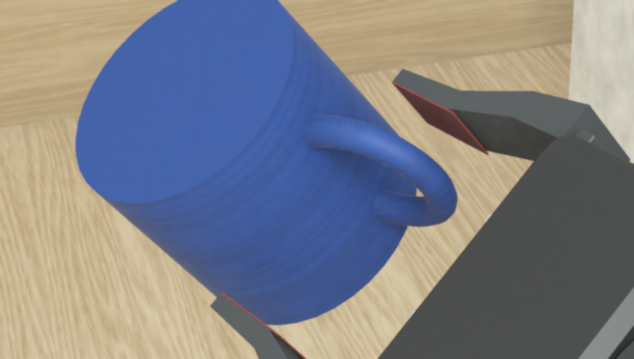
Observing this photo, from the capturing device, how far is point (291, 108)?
1.815ft

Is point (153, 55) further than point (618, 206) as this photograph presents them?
Yes

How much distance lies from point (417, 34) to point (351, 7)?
0.158 m

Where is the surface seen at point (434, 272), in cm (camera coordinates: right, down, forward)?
(18.0, 14.3, 277.2)

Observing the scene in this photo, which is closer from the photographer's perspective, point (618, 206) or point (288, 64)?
point (618, 206)

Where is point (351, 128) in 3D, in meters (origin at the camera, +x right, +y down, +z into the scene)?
(0.011, -0.016, 0.548)

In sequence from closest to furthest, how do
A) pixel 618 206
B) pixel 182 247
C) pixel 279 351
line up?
pixel 618 206
pixel 279 351
pixel 182 247

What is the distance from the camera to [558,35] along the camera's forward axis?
365.0cm

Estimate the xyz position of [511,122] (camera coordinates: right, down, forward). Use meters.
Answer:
(0.057, -0.017, 0.533)

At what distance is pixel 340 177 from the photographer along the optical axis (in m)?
0.574

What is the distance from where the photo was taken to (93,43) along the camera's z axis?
3.291 m

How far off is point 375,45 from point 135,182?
2960 mm

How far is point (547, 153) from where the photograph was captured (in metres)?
0.492

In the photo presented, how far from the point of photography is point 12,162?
10.344 ft

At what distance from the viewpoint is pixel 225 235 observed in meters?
0.566

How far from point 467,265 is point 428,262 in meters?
2.322

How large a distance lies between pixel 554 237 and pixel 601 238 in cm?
1.4

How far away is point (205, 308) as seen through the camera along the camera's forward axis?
2.674 meters

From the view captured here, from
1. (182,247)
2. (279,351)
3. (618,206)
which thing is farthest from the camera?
(182,247)

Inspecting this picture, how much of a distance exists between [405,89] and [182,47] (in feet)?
0.256

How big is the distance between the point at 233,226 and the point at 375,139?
0.178 ft

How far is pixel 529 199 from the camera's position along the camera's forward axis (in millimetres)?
487
